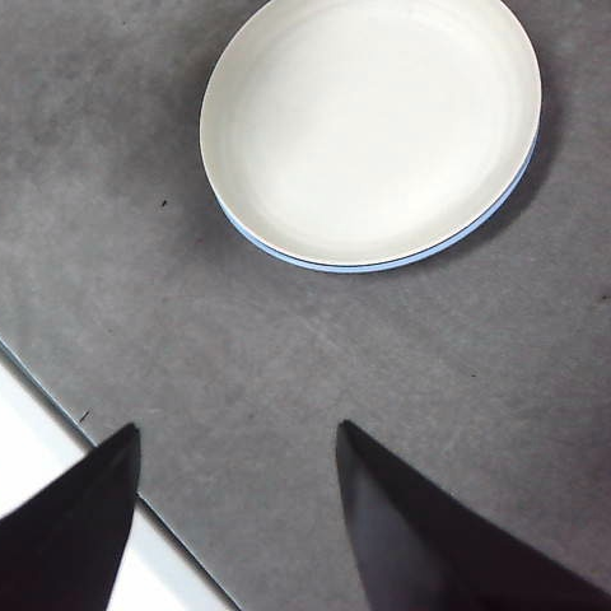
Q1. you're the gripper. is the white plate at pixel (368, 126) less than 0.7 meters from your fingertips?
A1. Yes.

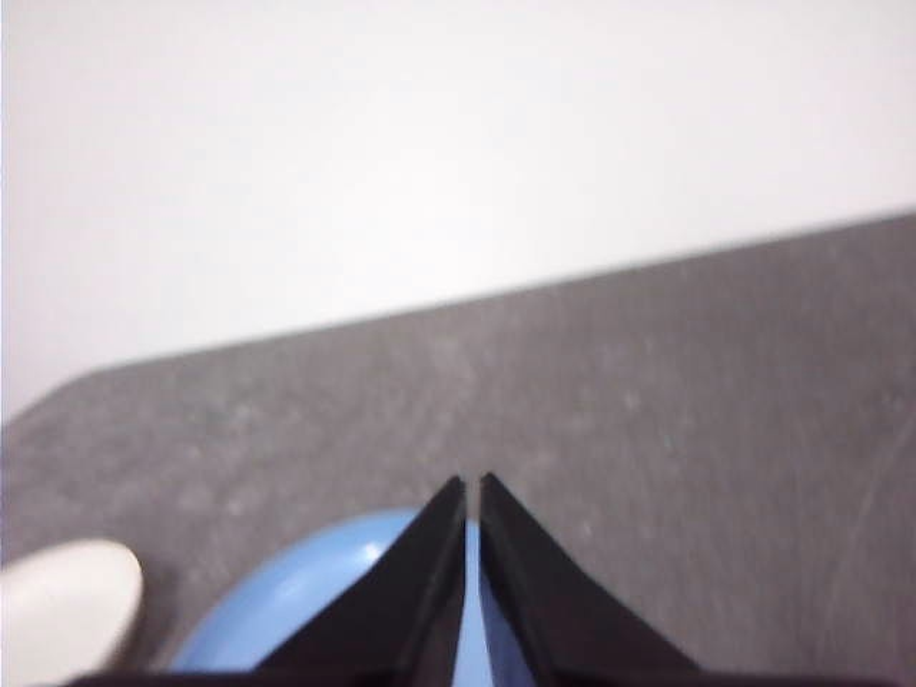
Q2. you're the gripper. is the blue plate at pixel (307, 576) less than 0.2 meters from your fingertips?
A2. No.

